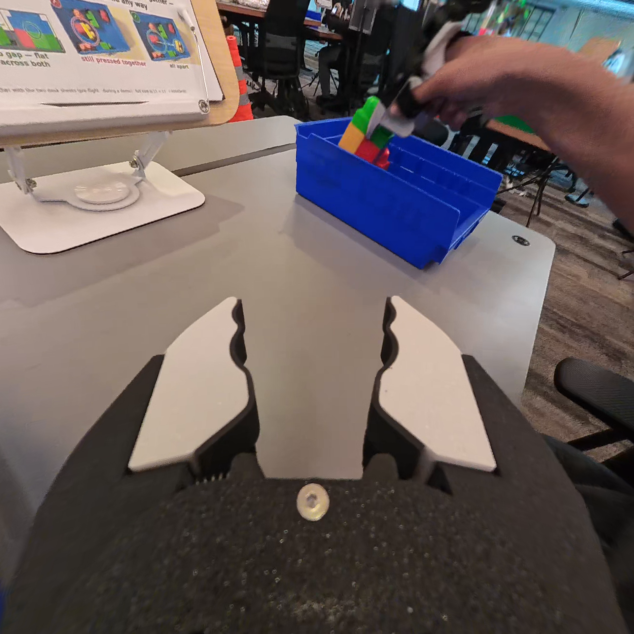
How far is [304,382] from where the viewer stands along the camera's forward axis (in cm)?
25.3

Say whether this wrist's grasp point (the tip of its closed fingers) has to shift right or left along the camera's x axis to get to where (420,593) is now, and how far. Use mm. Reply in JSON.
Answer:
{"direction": "right", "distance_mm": 16}

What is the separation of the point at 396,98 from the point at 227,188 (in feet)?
0.93

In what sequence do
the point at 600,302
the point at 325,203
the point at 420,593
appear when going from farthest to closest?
the point at 600,302
the point at 325,203
the point at 420,593

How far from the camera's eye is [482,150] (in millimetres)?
1441

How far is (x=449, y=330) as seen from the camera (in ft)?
1.09

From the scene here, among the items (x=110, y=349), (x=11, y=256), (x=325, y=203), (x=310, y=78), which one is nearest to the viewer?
(x=110, y=349)

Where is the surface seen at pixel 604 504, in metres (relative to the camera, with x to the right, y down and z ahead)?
(0.299, 0.195, 0.277)

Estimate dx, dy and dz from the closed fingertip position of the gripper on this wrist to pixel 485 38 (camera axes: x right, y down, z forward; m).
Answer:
(0.181, -0.287, 0.140)

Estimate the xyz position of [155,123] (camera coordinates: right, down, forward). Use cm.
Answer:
(-16.9, -20.2, 27.7)

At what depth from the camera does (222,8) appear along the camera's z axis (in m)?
1.86

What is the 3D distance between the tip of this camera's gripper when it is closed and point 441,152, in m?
0.48

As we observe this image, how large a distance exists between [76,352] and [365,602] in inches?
11.45

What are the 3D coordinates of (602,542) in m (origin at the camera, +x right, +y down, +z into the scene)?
(0.266, 0.210, 0.248)

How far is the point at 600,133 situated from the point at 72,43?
487 mm

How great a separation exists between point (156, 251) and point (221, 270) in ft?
0.28

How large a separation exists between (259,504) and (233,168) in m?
0.57

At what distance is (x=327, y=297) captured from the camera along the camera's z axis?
13.05 inches

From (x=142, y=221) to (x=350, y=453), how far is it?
0.38 m

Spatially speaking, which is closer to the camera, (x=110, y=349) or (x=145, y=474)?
(x=145, y=474)

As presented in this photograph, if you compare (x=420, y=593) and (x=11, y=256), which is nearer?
(x=420, y=593)

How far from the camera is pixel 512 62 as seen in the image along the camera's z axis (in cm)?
26.2

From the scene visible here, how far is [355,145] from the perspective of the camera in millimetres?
424

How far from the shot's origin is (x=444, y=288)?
1.267ft

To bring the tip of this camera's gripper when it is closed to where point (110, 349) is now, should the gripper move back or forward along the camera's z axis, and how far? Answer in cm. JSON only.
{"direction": "forward", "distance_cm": 9.6}

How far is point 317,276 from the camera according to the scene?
1.159 feet

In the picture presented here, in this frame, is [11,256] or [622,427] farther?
[622,427]
